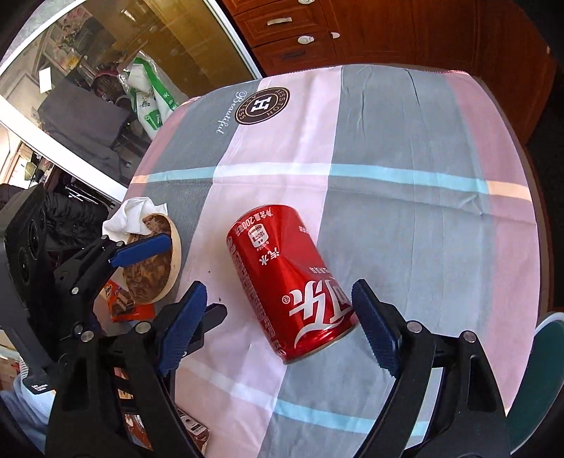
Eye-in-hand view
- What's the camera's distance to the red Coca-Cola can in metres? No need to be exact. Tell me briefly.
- 0.11 metres.
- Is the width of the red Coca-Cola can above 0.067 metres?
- no
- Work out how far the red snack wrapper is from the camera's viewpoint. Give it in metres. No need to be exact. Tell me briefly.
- About 0.20 metres from the camera.
